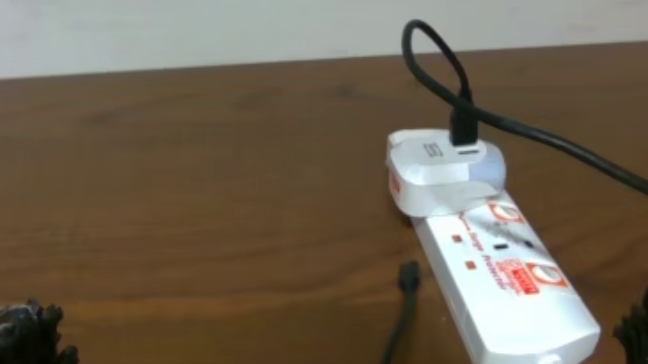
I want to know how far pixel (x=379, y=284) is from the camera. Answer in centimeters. 33.1
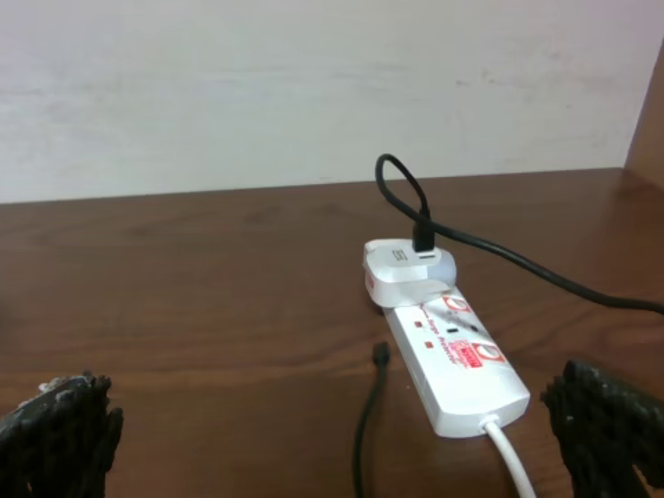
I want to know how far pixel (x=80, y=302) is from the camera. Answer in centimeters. 37.6
